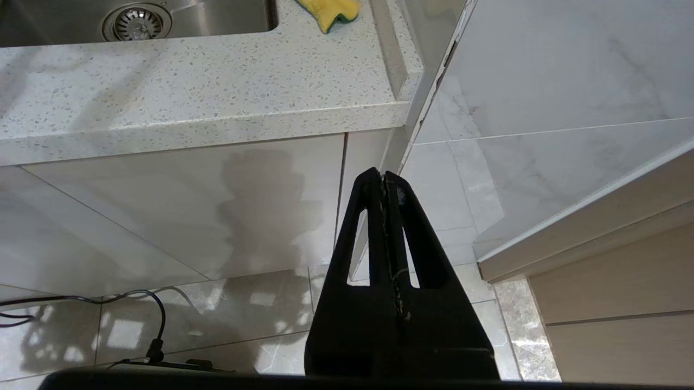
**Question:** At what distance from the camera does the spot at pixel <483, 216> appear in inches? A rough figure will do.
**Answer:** 26 inches.

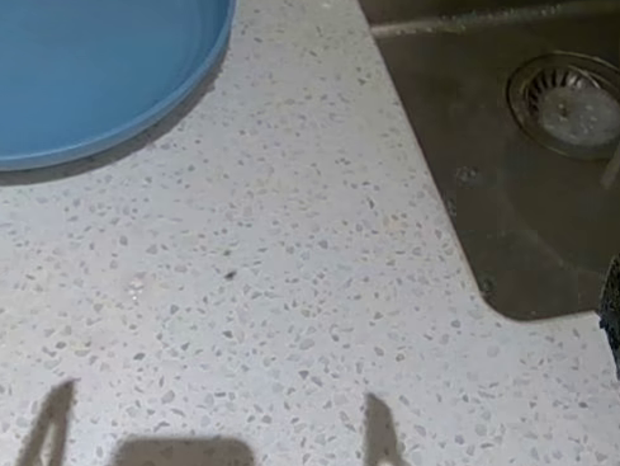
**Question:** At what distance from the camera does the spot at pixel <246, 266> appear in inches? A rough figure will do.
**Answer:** 13 inches.

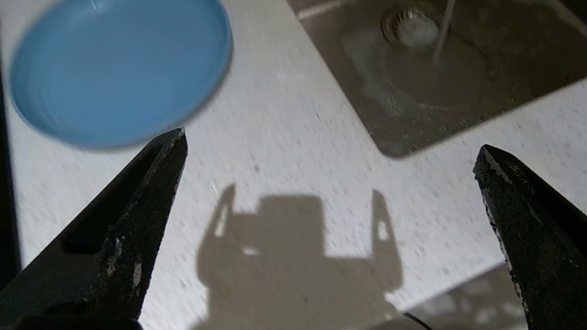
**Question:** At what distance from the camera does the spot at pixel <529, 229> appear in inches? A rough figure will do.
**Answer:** 4 inches.

